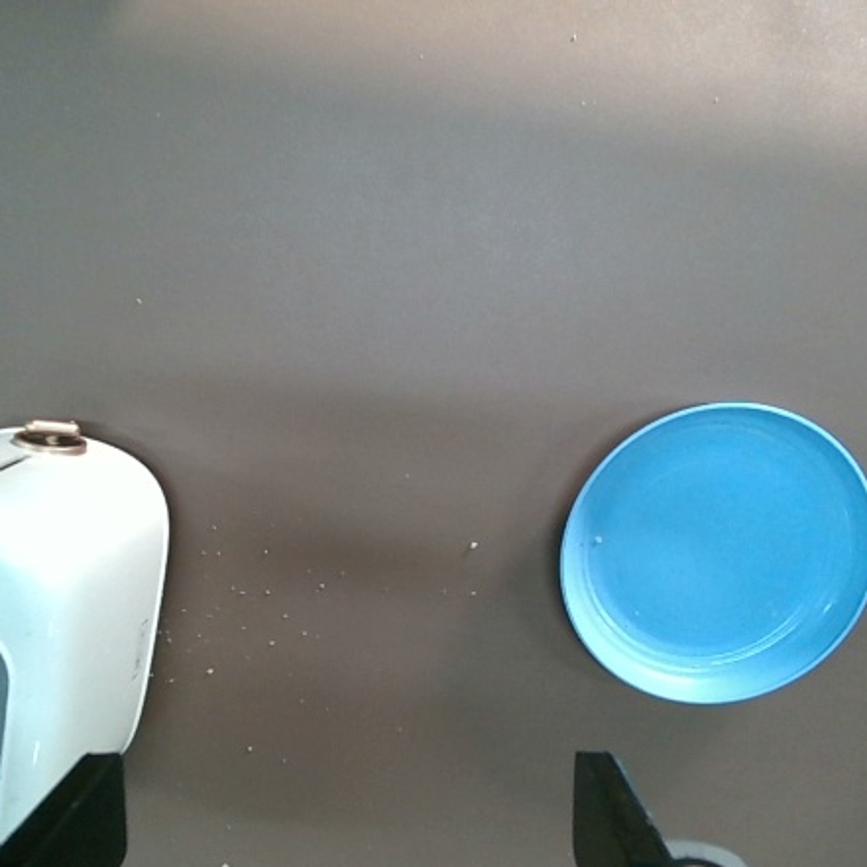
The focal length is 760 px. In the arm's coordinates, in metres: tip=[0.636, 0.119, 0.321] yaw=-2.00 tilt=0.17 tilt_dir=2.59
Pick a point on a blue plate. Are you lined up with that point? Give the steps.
Blue plate: pixel (722, 539)
Going straight down, the gripper lands at: (393, 444)
Error right in the image ≈ 0.211 m
Error up in the image ≈ -0.065 m
Image right, in the arm's axes = (cos(yaw), sin(yaw)) = (cos(-2.00), sin(-2.00)) = (-0.416, -0.909)
Image up, in the arm's axes = (-sin(yaw), cos(yaw)) = (0.909, -0.416)
Move = error right × image right + error up × image up = 0.211 × (-0.416, -0.909) + (-0.065) × (0.909, -0.416) = (-0.147, -0.165) m
Goal = tip + move = (0.636, 0.119) + (-0.147, -0.165) = (0.489, -0.046) m
Distance to move = √((-0.147)² + (-0.165)²) = 0.221 m
Lined up (within 0.02 m)? 0.221 ≥ 0.02, so no
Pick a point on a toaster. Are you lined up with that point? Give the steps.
Toaster: pixel (14, 569)
Going straight down, the gripper lands at: (393, 444)
Error right in the image ≈ -0.162 m
Error up in the image ≈ -0.017 m
Image right, in the arm's axes = (cos(yaw), sin(yaw)) = (cos(-2.00), sin(-2.00)) = (-0.416, -0.909)
Image up, in the arm's axes = (-sin(yaw), cos(yaw)) = (0.909, -0.416)
Move = error right × image right + error up × image up = -0.162 × (-0.416, -0.909) + (-0.017) × (0.909, -0.416) = (0.052, 0.154) m
Goal = tip + move = (0.636, 0.119) + (0.052, 0.154) = (0.688, 0.273) m
Distance to move = √(0.052² + 0.154²) = 0.163 m
Lined up (within 0.02 m)? 0.163 ≥ 0.02, so no
